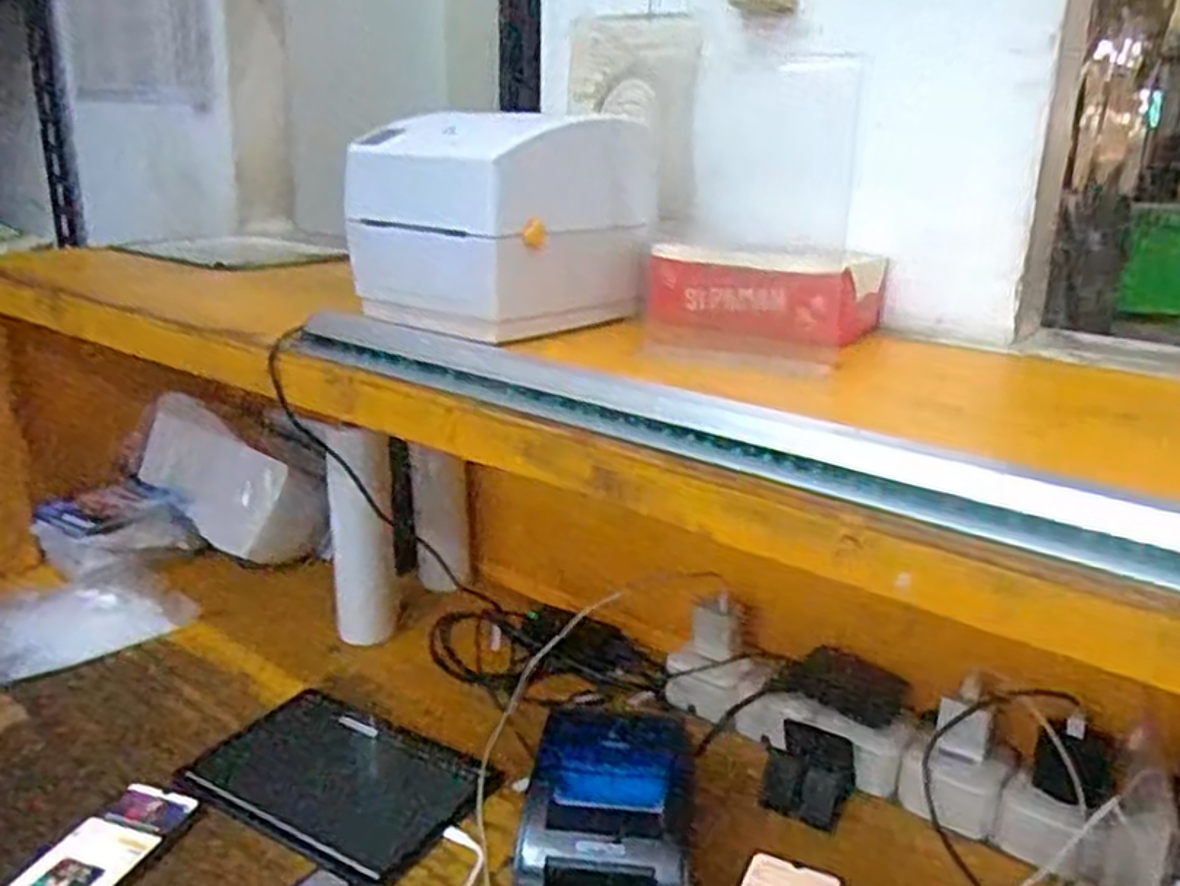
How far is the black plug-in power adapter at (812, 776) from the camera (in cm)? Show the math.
Edges: (824, 730), (793, 819)
True size: about 8.2 cm
Size in the image = sqrt((824 - 793)^2 + (819 - 730)^2) = 94 px
Focal length: about 960 px
Distance = focal length * true size / size in the image = 960 * 8.2 / 94 = 83.7 cm
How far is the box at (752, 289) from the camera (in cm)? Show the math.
Edges: (645, 289), (882, 303)
True size: about 20.5 cm
Size in the image = sqrt((882 - 645)^2 + (303 - 289)^2) = 237 px
Distance = focal length * true size / size in the image = 960 * 20.5 / 237 = 83.0 cm
